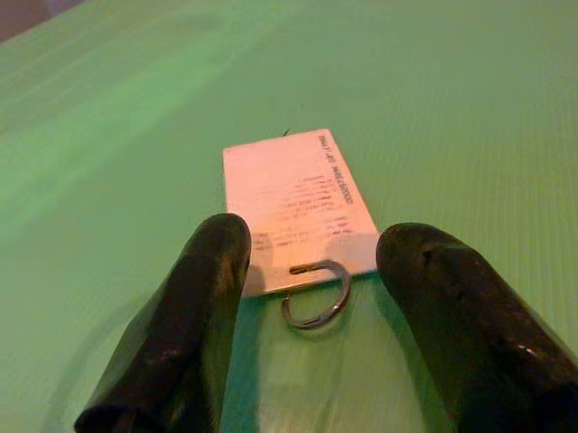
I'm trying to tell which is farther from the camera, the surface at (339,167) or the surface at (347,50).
surface at (347,50)
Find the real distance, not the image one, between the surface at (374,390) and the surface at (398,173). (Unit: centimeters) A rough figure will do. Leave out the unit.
9
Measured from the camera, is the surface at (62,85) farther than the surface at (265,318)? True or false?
True
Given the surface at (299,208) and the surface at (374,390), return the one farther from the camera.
surface at (299,208)
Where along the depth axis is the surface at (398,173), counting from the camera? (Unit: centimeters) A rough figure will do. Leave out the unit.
15
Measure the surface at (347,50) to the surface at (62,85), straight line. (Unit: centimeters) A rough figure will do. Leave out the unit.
21
